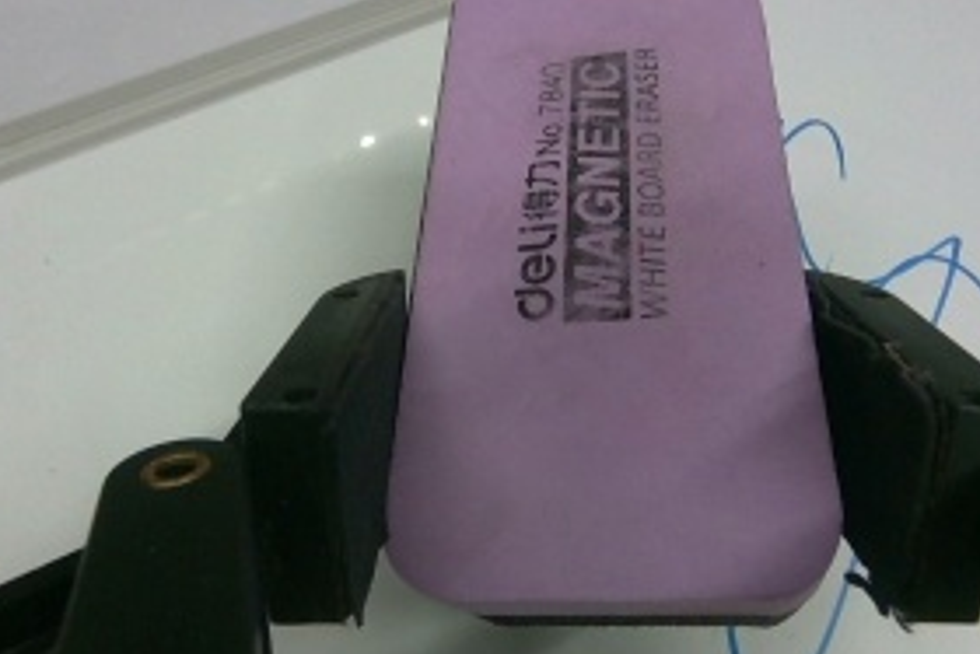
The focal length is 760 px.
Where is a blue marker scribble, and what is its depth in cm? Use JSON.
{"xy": [943, 257], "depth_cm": 18.6}
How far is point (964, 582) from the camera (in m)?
0.07
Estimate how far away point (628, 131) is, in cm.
9.6
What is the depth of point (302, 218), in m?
0.18
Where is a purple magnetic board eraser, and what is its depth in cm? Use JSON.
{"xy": [614, 484], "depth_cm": 8.0}
